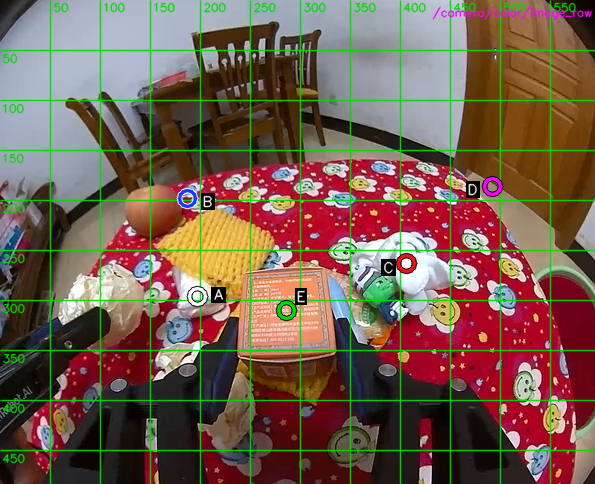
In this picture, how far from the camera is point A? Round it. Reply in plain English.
17 cm, roughly.
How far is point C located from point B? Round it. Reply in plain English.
Just about 32 cm.
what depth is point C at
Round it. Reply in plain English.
Close to 15 cm.
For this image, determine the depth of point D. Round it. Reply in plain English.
Close to 126 cm.
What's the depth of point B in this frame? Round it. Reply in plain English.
34 cm or so.
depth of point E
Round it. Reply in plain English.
I'd say 11 cm.
